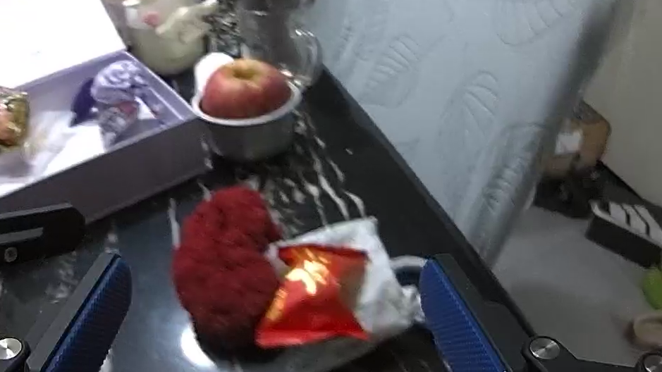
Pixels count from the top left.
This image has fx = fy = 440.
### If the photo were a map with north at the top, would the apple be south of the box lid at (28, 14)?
Yes

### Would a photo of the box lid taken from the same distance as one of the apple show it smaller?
No

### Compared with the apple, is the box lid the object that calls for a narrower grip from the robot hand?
No

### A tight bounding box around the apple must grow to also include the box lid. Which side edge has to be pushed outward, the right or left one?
Left

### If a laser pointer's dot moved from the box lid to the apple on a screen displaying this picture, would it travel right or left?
Right

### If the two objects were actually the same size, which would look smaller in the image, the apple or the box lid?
The box lid

